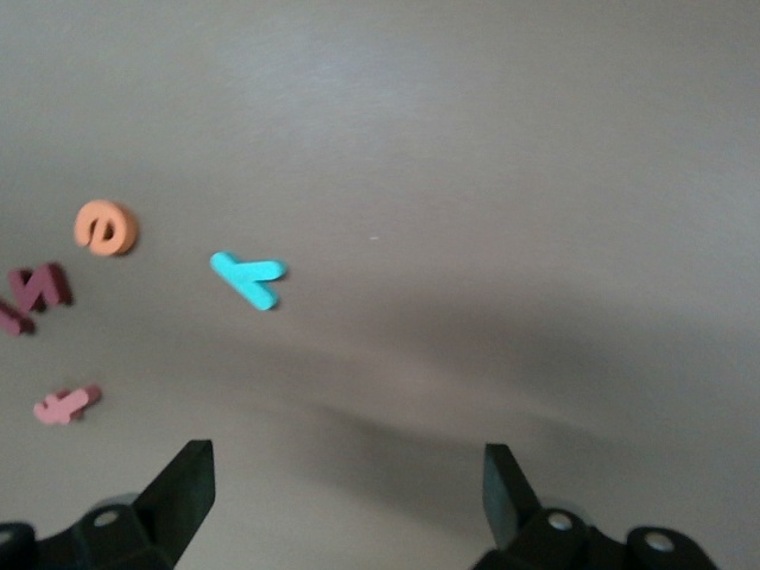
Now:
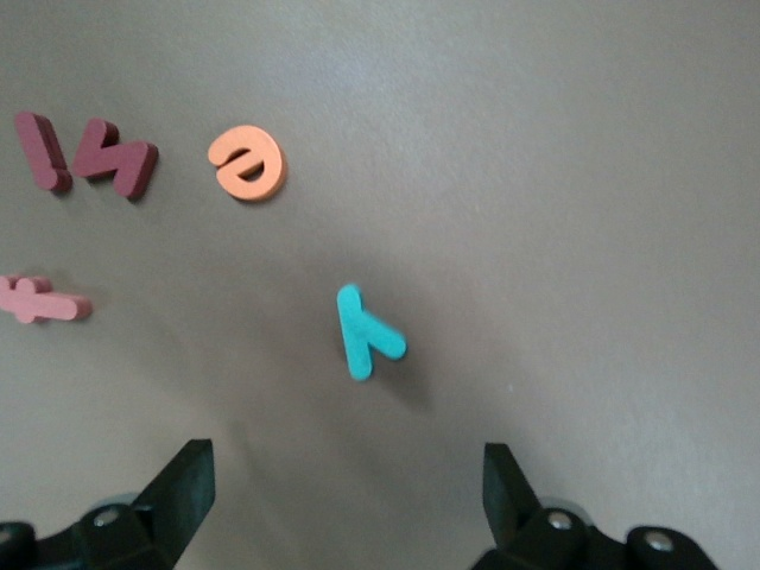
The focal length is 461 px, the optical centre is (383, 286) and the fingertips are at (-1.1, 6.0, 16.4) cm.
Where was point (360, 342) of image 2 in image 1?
[247, 284]
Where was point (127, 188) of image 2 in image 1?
[55, 298]
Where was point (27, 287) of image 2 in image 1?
[53, 400]
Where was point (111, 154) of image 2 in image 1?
[32, 285]
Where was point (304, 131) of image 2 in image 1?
[120, 180]
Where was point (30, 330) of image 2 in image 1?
[78, 427]
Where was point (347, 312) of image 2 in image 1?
[226, 272]
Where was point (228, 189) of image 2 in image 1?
[105, 252]
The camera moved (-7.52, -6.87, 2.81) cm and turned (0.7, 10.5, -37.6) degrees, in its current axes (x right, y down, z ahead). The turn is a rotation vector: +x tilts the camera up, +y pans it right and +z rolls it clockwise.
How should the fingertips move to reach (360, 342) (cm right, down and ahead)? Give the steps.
In image 1: (247, 284)
Lens distortion: small
Corrected for the turn = (247, 284) rotated by (-0.7, -10.5, 37.6) degrees = (186, 173)
Disparity in x = 186 − 360 = -174 px
Pixels from centre = 186 − 383 = -197 px
Depth = (focal length × move right − pixels from centre × move ahead) ÷ disparity = (461 × (-7.52) − (-197) × 2.81) ÷ (-174) = (-3466.72 − (-553.57)) ÷ (-174) = -2913.15 ÷ (-174) = 16.7 cm
Right of the camera = (x − centre x) × depth ÷ focal length = (360 − 383) × 16.7 ÷ 461 = -0.8 cm
Down from the camera = (y − centre y) × depth ÷ focal length = (342 − 286) × 16.7 ÷ 461 = 2.0 cm
From the fingertips = (right, down, depth) − fingertips = (-0.8, 2.0, 16.7) − (-1.1, 6.0, 16.4) = (0.3, -4.0, 0.3) cm
Between the fingers? no
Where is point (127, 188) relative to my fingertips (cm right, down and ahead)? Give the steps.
In image 1: (55, 298)
Lens distortion: small
Corrected for the turn = (55, 298) rotated by (-0.7, -10.5, 37.6) degrees = (-13, 42)
Disparity in y = 42 − 188 = -146 px
Pixels from centre = 42 − 286 = -244 px
Depth = (focal length × move down − pixels from centre × move ahead) ÷ disparity = (461 × (-6.87) − (-244) × 2.81) ÷ (-146) = (-3167.07 − (-685.64)) ÷ (-146) = -2481.43 ÷ (-146) = 17.0 cm
Right of the camera = (x − centre x) × depth ÷ focal length = (127 − 383) × 17.0 ÷ 461 = -9.4 cm
Down from the camera = (y − centre y) × depth ÷ focal length = (188 − 286) × 17.0 ÷ 461 = -3.6 cm
From the fingertips = (right, down, depth) − fingertips = (-9.4, -3.6, 17.0) − (-1.1, 6.0, 16.4) = (-8.3, -9.6, 0.6) cm
Between the fingers? no
